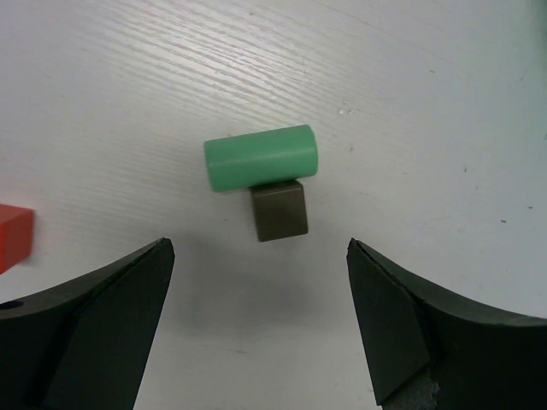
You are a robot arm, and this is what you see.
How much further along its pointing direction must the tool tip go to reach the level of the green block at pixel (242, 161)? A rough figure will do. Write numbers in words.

two inches

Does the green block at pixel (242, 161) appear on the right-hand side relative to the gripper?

no

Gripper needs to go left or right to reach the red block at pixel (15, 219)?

left

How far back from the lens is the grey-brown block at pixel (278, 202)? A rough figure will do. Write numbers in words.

seven inches

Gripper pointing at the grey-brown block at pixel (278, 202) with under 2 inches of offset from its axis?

yes

